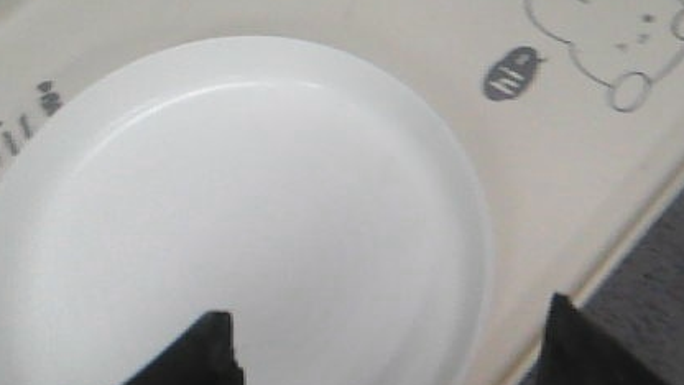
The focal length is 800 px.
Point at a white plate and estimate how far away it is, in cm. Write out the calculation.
Location: (262, 180)
Opposite edges: (4, 180), (469, 353)
Size in pixels = sqrt((469 - 4)**2 + (353 - 180)**2) = 496 px
True size ~ 18.0 cm
Depth = focal length * true size / size in pixels = 800 * 18.0 / 496 = 29.0 cm
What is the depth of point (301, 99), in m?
0.329
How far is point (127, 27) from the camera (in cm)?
34.4
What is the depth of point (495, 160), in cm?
32.8
